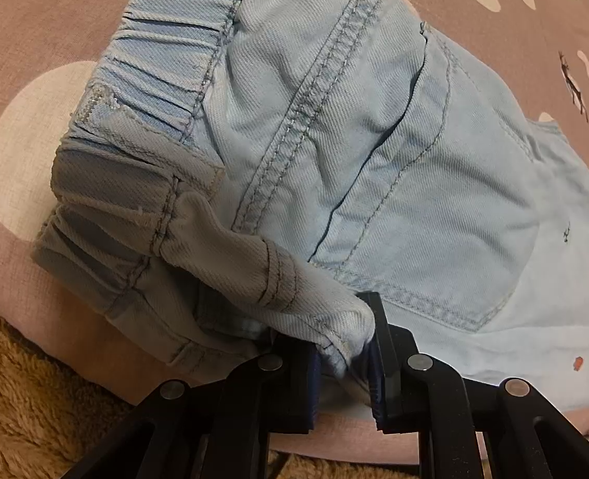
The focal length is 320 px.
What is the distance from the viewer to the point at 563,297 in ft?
0.560

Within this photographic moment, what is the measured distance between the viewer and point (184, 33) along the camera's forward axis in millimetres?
93

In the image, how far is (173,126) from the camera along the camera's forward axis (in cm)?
9.6

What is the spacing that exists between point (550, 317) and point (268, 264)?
0.666 ft

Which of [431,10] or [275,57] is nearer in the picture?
[275,57]

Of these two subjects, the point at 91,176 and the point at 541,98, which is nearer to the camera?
the point at 91,176

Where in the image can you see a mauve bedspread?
(30, 18)

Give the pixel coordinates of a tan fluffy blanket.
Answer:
(3,373)

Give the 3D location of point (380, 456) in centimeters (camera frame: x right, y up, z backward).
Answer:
(4.2, -12.0, -14.2)

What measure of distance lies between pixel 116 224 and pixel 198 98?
4.9cm

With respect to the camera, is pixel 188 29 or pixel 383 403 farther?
pixel 188 29

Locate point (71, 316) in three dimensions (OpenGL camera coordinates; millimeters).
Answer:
(-80, -28, -92)

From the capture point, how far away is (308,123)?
0.347 feet

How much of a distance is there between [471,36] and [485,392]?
0.826 ft

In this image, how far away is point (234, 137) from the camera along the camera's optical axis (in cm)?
10.3

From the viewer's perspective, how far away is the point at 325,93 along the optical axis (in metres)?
0.104

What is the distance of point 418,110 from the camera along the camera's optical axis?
112 millimetres

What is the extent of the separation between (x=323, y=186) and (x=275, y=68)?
4.6 cm

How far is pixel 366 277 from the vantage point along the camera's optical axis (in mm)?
126
